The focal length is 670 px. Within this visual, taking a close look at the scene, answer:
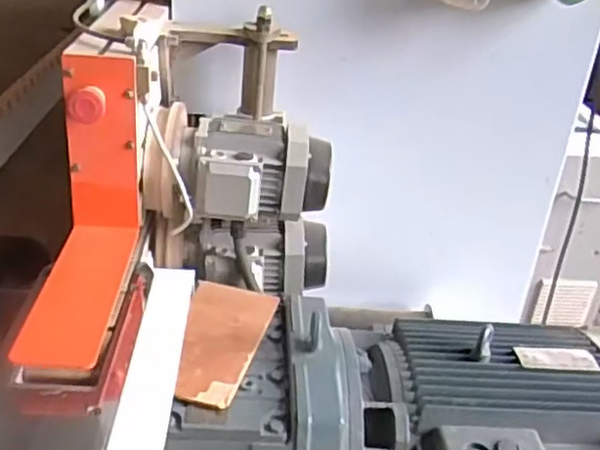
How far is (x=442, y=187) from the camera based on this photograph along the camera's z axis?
133.8 centimetres

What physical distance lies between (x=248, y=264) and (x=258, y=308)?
0.110 meters

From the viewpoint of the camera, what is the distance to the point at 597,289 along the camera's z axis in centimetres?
193.6

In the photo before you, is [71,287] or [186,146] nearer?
[71,287]

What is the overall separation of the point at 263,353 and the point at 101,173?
0.941 feet

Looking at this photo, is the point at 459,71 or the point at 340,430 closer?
the point at 340,430

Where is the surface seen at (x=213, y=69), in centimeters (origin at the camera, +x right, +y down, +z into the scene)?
(-12.7, -22.6, 96.5)

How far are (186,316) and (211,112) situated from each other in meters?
0.356

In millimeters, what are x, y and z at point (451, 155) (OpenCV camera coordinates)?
(289, -134, 1293)

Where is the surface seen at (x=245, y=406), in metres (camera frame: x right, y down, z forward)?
(-0.054, 0.177, 0.652)

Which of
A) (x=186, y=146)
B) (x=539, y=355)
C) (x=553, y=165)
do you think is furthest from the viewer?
(x=553, y=165)

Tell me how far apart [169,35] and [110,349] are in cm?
43.5

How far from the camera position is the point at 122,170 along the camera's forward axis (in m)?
0.783

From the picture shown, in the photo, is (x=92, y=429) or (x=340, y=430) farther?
(x=340, y=430)

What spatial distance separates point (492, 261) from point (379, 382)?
65.6cm

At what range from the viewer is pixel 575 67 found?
1.041 meters

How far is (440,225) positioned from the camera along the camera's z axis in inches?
53.75

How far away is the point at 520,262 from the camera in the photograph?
1.262 metres

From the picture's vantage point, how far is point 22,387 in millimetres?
616

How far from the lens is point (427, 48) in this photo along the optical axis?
118.3 centimetres

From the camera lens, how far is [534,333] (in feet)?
2.657

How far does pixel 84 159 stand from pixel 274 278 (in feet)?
1.021

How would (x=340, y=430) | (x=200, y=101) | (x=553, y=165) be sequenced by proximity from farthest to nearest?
(x=553, y=165) > (x=200, y=101) > (x=340, y=430)
